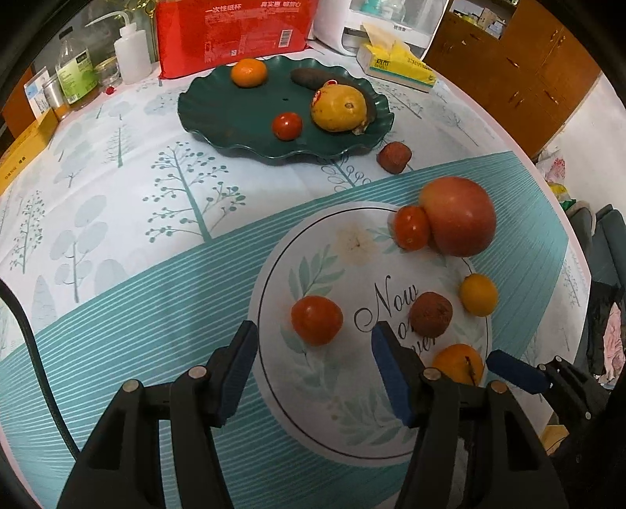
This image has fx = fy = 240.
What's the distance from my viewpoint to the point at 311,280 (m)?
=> 0.160 metres, roughly.
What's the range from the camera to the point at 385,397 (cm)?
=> 13.6 centimetres.
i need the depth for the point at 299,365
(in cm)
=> The point at 299,365 sits about 13.7 centimetres away.
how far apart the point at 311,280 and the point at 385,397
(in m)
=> It comes to 0.094 metres.
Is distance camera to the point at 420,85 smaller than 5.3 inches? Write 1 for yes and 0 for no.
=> 0
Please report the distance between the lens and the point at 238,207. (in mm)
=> Roughly 172 millimetres.
